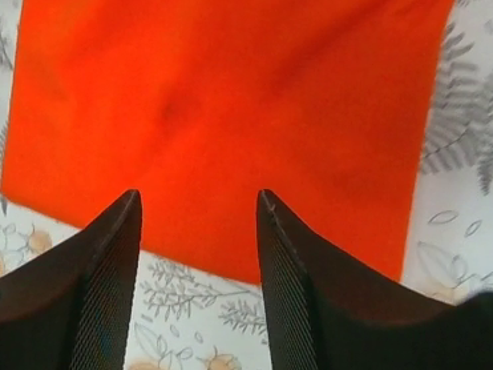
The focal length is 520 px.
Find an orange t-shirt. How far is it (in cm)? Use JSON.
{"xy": [233, 27], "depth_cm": 25.3}
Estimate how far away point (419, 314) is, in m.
0.069
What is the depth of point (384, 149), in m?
0.231
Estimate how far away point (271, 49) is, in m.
0.248
